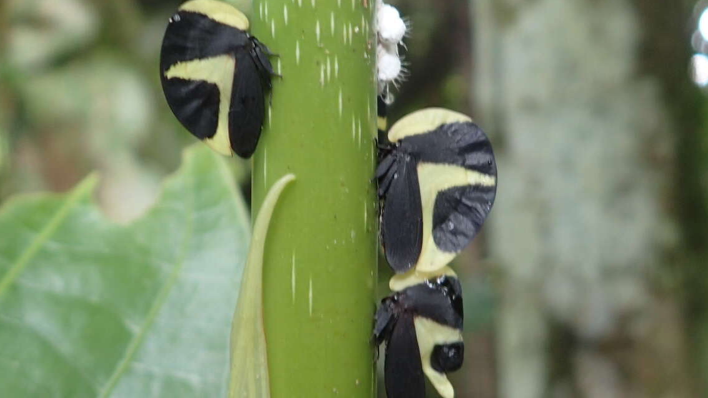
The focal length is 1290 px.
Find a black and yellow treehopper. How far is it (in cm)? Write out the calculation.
Pixel: (433, 188)
Edge pixels: (417, 271), (448, 110)
Size in pixels = √((448 - 417)² + (271 - 110)²) = 164 px
True size ≈ 1.0 cm
Depth = focal length × true size / size in pixels = 1290 × 1.0 / 164 = 7.9 cm
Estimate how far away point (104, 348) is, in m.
0.098
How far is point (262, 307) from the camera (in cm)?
6.7
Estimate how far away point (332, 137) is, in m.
0.069
